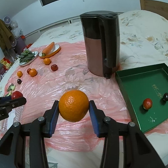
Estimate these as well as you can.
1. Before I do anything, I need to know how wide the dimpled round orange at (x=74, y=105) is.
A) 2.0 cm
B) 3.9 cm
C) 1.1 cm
B
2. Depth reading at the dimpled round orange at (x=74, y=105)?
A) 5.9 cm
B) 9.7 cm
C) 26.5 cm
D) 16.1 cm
B
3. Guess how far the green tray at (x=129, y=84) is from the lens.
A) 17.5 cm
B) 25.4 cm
B
